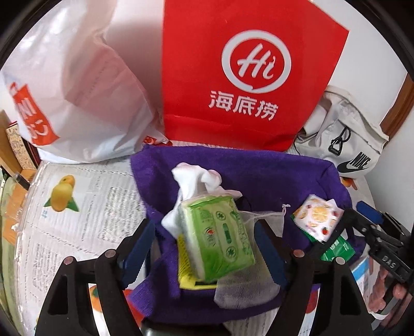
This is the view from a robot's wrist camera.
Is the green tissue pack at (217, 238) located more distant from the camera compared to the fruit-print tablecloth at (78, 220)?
No.
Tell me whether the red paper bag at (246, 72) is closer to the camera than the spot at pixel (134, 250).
No.
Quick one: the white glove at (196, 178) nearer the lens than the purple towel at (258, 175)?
Yes.
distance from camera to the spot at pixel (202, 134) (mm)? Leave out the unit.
248
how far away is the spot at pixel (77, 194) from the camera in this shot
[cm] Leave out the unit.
18
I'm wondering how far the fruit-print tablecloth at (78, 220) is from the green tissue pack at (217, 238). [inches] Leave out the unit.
8
